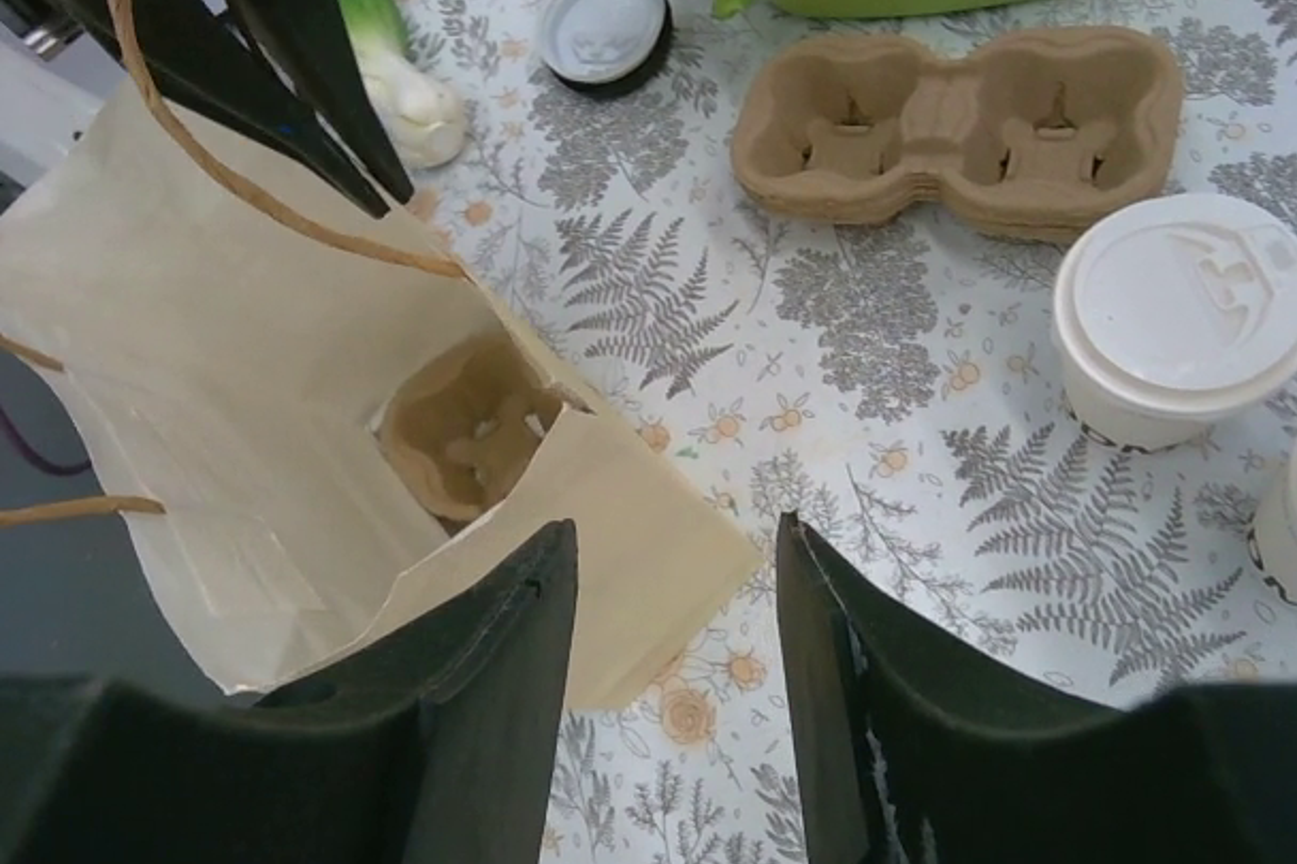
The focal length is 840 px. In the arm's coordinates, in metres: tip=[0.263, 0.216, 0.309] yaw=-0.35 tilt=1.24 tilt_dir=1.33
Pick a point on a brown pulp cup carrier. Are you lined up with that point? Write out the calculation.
Brown pulp cup carrier: at (1039, 133)
Going straight down, the gripper lands at: (857, 668)
Error right in the picture ≈ 0.117 m
Error up in the picture ≈ 0.266 m
Picture right, in the arm's axes = (cos(yaw), sin(yaw)) = (cos(-0.35), sin(-0.35)) = (0.939, -0.343)
Picture up, in the arm's axes = (-sin(yaw), cos(yaw)) = (0.343, 0.939)
Move = error right * picture right + error up * picture up = 0.117 * (0.939, -0.343) + 0.266 * (0.343, 0.939) = (0.201, 0.210) m
New position = tip + move = (0.263, 0.216) + (0.201, 0.210) = (0.464, 0.426) m
Length of the move = sqrt(0.201^2 + 0.210^2) = 0.291 m
Lined up (within 0.02 m)? 0.291 >= 0.02, so no
